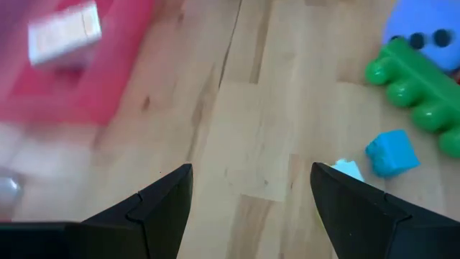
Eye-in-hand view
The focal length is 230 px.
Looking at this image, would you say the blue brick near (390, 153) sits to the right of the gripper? yes
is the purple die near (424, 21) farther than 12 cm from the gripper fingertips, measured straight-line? yes
